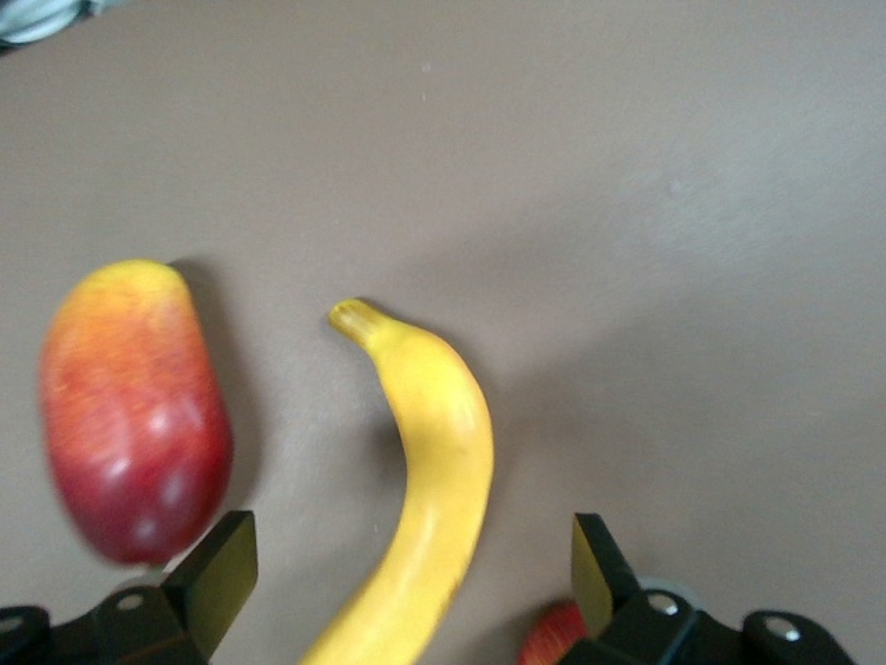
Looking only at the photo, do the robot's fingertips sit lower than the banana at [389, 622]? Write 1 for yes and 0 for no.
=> 0
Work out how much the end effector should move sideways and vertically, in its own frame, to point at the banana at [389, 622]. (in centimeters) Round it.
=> left by 1, then down by 5
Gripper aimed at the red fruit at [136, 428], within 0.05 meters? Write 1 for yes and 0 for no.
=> 0
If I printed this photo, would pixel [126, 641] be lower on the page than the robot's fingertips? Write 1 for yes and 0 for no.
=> 1
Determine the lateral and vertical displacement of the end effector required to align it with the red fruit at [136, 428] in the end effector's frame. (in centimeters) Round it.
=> left by 10, then up by 3
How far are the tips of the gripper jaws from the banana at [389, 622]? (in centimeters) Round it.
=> 6
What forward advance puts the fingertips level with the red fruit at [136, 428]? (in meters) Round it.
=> 0.03
